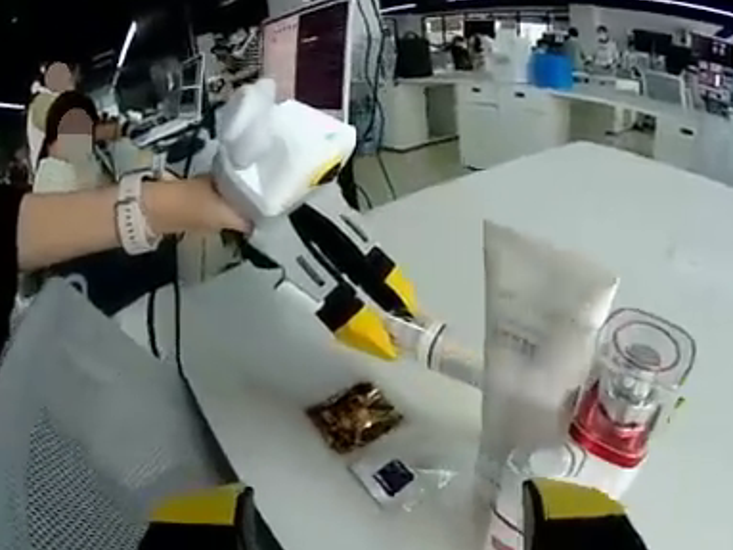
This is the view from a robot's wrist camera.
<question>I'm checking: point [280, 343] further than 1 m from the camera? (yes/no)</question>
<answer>no</answer>
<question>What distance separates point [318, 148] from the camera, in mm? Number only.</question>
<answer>221</answer>
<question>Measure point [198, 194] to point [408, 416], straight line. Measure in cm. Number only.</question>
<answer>22.9</answer>
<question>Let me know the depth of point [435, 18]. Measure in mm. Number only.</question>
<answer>4447</answer>
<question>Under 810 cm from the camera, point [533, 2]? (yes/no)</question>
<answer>yes</answer>
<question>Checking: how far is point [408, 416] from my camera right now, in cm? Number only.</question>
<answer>30.5</answer>
